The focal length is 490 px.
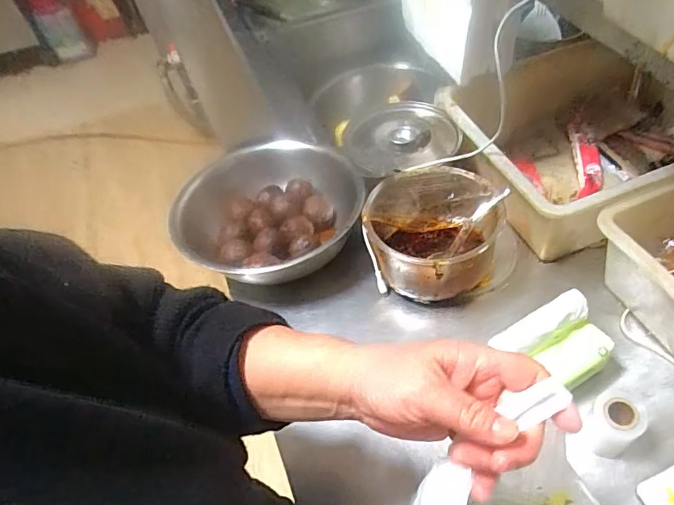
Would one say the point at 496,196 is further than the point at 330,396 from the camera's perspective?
Yes

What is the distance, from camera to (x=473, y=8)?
743mm

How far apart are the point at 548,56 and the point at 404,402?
2.498 feet

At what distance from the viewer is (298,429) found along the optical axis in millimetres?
552

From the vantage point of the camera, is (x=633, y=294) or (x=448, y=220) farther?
(x=448, y=220)

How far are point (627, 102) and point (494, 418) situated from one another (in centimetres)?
77.1

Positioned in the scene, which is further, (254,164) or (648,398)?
(254,164)

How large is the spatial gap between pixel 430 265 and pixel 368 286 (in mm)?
122

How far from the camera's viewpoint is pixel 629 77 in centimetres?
78.6

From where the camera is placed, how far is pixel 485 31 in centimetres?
77.8

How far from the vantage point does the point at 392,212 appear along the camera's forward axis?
66.0cm

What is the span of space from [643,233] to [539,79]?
0.361m

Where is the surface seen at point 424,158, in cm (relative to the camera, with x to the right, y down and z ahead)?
(12.9, -12.9, 70.9)

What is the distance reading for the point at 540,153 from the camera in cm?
82.7

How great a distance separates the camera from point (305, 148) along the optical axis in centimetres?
79.5

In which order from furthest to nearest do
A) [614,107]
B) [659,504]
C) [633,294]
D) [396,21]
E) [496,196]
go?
1. [396,21]
2. [614,107]
3. [496,196]
4. [633,294]
5. [659,504]

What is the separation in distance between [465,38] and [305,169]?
1.102ft

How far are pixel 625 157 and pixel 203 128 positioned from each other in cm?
213.7

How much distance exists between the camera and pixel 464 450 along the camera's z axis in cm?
25.7

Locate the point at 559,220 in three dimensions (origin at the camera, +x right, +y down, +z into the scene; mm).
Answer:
(290, -41, 608)

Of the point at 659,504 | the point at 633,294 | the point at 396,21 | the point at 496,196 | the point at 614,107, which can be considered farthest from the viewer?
the point at 396,21

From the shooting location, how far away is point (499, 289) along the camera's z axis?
0.654 metres

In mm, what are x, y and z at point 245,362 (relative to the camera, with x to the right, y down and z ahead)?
(-58, 74, 330)
